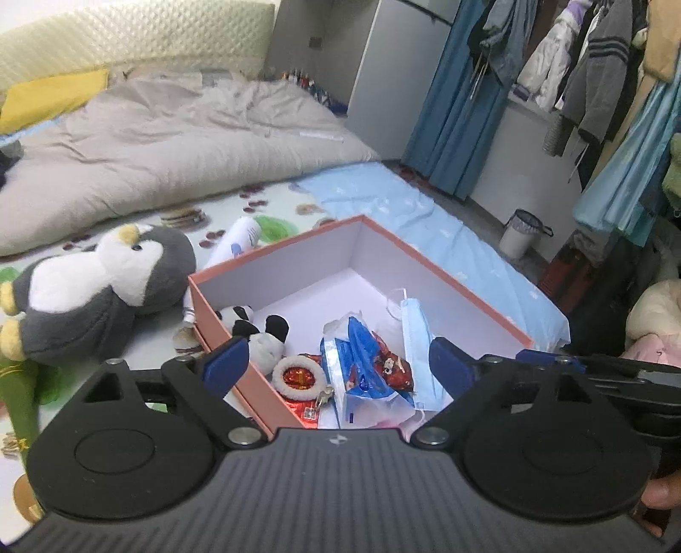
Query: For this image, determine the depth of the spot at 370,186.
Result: 0.891 meters.
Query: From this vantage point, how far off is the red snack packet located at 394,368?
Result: 0.378 meters.
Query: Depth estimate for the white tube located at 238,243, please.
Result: 0.505 meters.
